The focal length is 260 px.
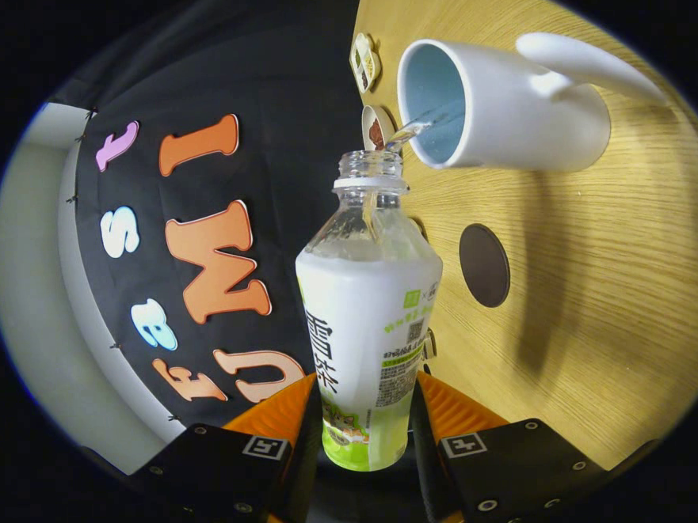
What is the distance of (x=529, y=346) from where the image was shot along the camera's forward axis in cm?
22.5

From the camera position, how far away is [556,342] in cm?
18.4

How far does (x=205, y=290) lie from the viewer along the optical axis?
0.703 meters

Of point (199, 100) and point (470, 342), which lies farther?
point (199, 100)

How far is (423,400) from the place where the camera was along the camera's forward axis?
10.5 centimetres

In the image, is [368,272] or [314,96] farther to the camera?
[314,96]

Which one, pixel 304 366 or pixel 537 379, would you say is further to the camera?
pixel 304 366

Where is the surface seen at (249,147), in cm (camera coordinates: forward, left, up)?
(63.9, 29.0, 37.3)

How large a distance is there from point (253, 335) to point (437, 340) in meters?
0.549

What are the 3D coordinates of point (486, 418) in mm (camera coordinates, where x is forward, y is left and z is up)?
(80, -58, -78)

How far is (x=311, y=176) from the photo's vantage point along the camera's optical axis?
25.96 inches

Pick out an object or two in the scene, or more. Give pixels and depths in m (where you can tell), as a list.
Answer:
- bottle (368, 320): 0.084 m
- thin clear stream (417, 124)
- cup (503, 107)
- coaster (483, 266): 0.291 m

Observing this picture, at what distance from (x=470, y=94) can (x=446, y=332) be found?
440 mm

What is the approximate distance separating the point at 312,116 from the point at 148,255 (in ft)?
2.387

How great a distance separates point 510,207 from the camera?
0.220 metres

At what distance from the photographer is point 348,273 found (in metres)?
0.080

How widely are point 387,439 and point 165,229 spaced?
854mm

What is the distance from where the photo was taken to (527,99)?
7.6 centimetres
